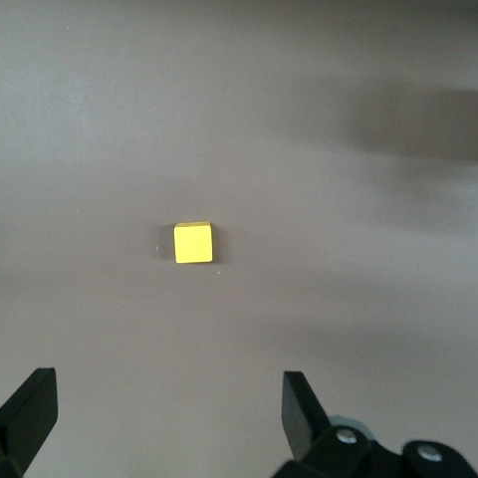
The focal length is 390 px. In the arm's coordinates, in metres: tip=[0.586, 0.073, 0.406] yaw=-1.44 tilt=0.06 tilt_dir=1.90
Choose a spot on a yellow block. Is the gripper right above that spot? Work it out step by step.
Yellow block: at (193, 244)
Where the gripper would land: (204, 251)
Offset right in the image: about -0.015 m
Offset up in the image: about 0.009 m
Image right, in the arm's axes = (cos(yaw), sin(yaw)) = (cos(-1.44), sin(-1.44)) = (0.130, -0.991)
Image up, in the arm's axes = (-sin(yaw), cos(yaw)) = (0.991, 0.130)
Move = offset right * image right + offset up * image up = -0.015 * (0.130, -0.991) + 0.009 * (0.991, 0.130) = (0.007, 0.016) m
New position = tip + move = (0.586, 0.073) + (0.007, 0.016) = (0.593, 0.089) m
Length of the move = sqrt(0.007^2 + 0.016^2) = 0.017 m
Lined up (within 0.02 m)? 0.017 < 0.02, so yes
